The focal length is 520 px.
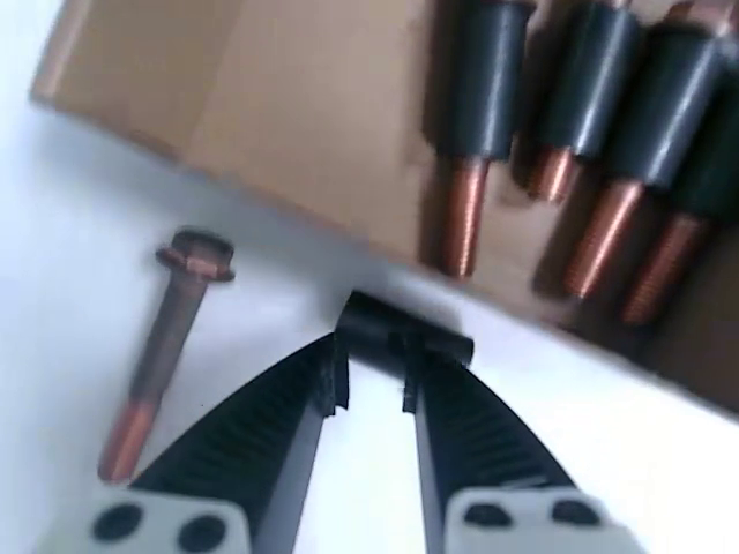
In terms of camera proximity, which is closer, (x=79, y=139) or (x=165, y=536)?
(x=165, y=536)

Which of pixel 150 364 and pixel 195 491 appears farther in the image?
pixel 150 364

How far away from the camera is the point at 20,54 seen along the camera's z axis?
0.404 feet

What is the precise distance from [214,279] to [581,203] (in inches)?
3.57

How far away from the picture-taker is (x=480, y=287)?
128mm

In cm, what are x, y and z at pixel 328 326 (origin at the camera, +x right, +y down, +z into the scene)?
(-1.3, 1.2, 12.9)

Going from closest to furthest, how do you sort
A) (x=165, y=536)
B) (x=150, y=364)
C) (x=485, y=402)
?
(x=165, y=536) < (x=485, y=402) < (x=150, y=364)

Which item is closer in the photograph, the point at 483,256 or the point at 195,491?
the point at 195,491

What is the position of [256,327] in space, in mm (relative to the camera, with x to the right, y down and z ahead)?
(-31, 12, 129)

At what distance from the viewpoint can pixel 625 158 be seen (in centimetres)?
11.4

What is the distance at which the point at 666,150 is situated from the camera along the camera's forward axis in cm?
11.0

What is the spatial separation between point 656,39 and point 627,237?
4.4 centimetres

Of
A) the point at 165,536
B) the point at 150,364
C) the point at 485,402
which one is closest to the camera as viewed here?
the point at 165,536

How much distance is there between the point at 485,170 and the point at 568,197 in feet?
0.078

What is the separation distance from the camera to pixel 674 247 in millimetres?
120

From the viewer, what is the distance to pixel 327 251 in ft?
0.417

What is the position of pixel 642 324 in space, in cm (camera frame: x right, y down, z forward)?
(6.4, 1.2, 12.7)

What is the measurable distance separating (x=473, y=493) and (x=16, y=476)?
0.123 m

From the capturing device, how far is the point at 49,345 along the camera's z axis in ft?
0.427

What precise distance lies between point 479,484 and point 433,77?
90mm

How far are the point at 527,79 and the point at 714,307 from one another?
6.6 centimetres

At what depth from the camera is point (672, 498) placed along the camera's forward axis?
0.436 feet

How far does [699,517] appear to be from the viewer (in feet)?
0.437
